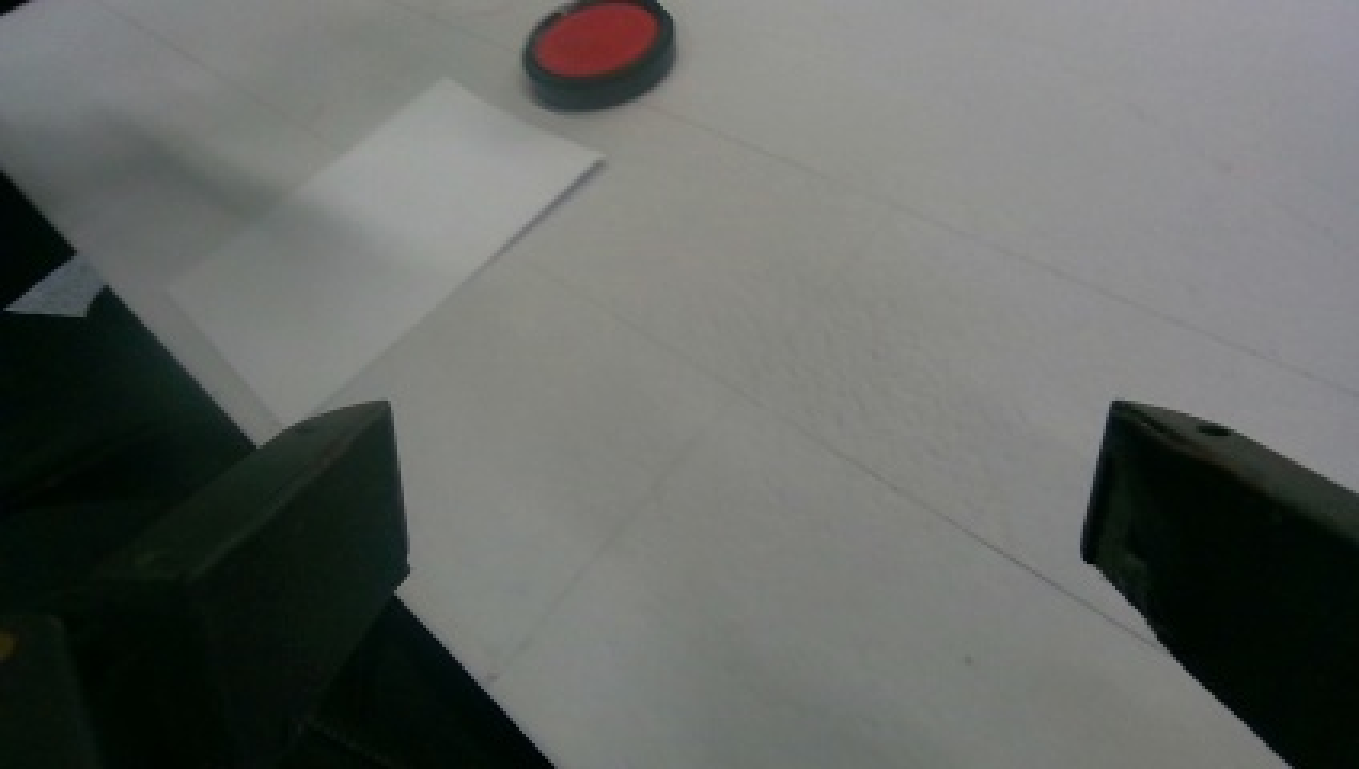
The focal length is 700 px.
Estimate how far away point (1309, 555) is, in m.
0.06
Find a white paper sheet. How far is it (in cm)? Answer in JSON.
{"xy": [338, 270], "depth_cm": 26.9}
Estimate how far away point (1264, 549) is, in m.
0.07
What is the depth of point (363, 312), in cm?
25.5
